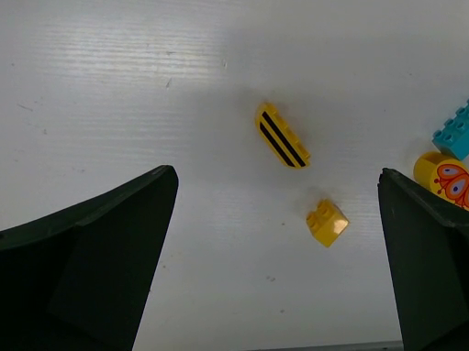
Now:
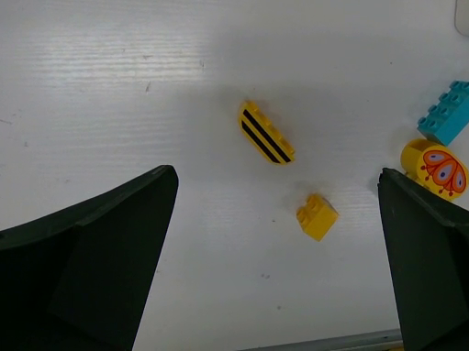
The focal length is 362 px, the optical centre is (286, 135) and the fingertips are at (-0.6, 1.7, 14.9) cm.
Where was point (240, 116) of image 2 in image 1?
[259, 118]
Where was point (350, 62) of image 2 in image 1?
[369, 71]
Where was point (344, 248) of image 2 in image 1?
[351, 256]
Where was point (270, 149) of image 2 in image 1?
[287, 152]
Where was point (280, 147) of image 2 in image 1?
[296, 151]
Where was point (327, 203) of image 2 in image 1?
[337, 210]
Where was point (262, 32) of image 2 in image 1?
[285, 35]
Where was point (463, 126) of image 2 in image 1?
out of view
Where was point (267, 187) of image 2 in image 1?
[279, 190]
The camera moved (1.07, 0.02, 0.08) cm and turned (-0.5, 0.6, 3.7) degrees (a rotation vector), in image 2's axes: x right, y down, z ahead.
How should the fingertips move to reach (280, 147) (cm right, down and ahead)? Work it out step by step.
In image 1: (296, 151)
Lens distortion: small
Corrected for the turn = (296, 151) rotated by (0.5, -0.6, -3.7) degrees = (293, 147)
Shift in x = 293 - 280 = 13 px
Pixels from centre = 293 - 286 = 7 px
Depth = (focal length × move right - pixels from centre × move ahead) / shift = (362 × 1.07 - 7 × 0.08) / 13 = (387.34 - 0.56) / 13 = 386.78 / 13 = 29.8 cm
Right of the camera = (x - centre x) × depth / focal length = (280 - 286) × 29.8 / 362 = -0.5 cm
Down from the camera = (y - centre y) × depth / focal length = (147 - 135) × 29.8 / 362 = 1.0 cm
From the fingertips = (right, down, depth) - fingertips = (-0.5, 1.0, 29.8) - (-0.6, 1.7, 14.9) = (0.1, -0.7, 14.9) cm
Between the fingers? no
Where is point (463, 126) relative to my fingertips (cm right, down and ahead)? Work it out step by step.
In image 1: out of view, so can't triangulate
Depth ≈ 33.1 cm
Right of the camera = (x - centre x) × depth / focal length = (463 - 286) × 33.1 / 362 = 16.2 cm
Down from the camera = (y - centre y) × depth / focal length = (126 - 135) × 33.1 / 362 = -0.8 cm
From the fingertips = (right, down, depth) - fingertips = (16.2, -0.8, 33.1) - (-0.6, 1.7, 14.9) = (16.8, -2.5, 18.2) cm
Between the fingers? no
